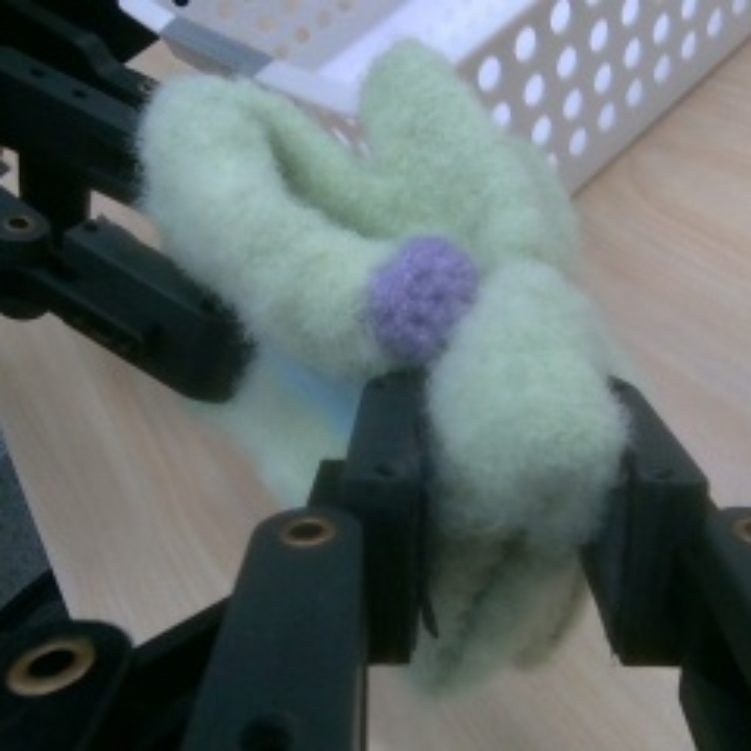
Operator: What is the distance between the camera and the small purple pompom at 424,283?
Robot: It's about 0.091 meters away.
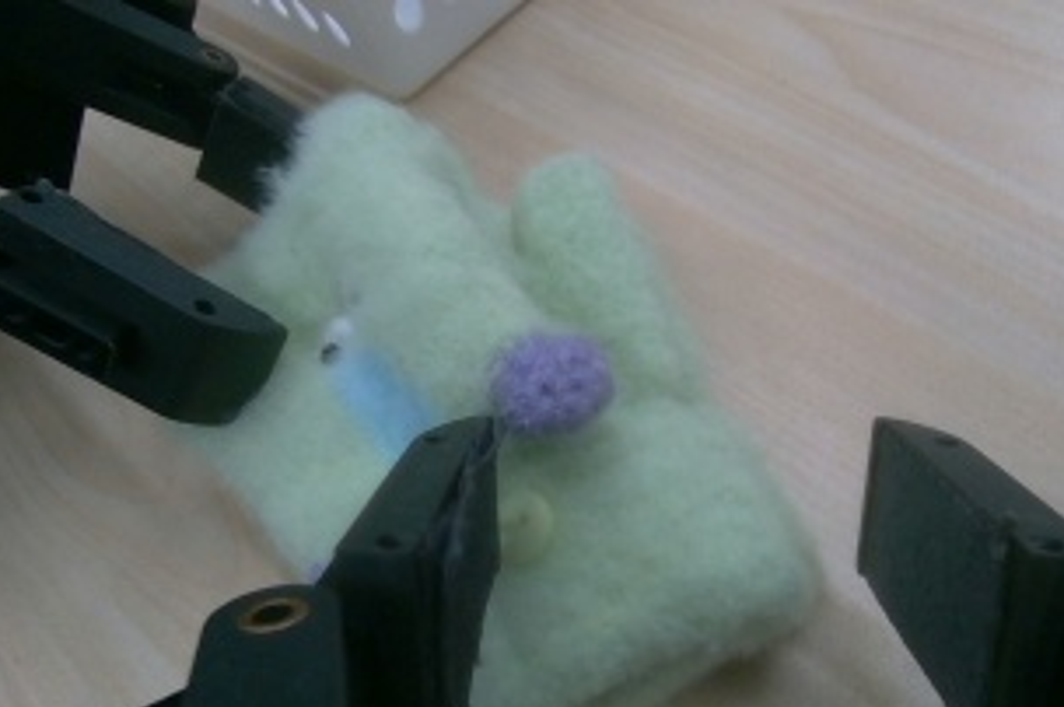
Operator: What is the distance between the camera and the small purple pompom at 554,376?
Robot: It's about 0.104 meters away.
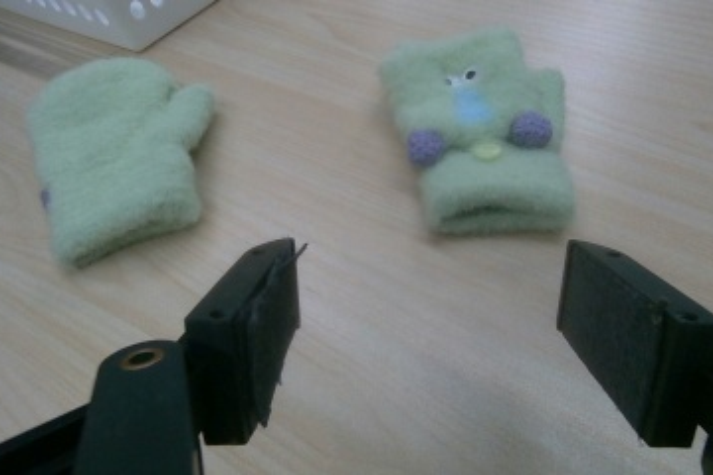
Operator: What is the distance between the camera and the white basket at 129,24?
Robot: It's about 0.249 meters away.
